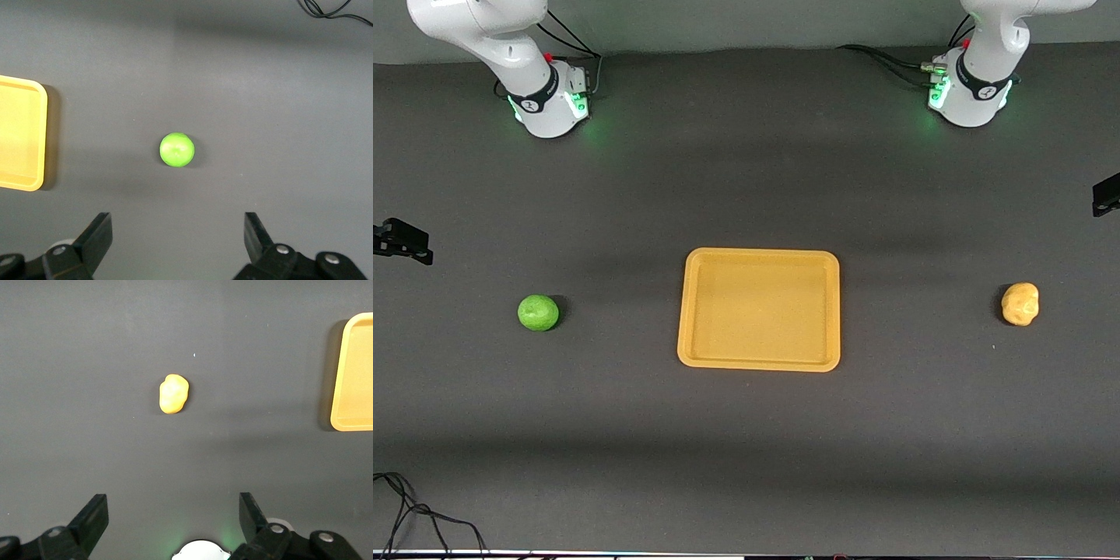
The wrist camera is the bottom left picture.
Query: Determine how far the end effector tips are from the potato located at (174,393). (in cm) Tell me briefly.
Result: Around 35.8cm to the potato located at (174,393).
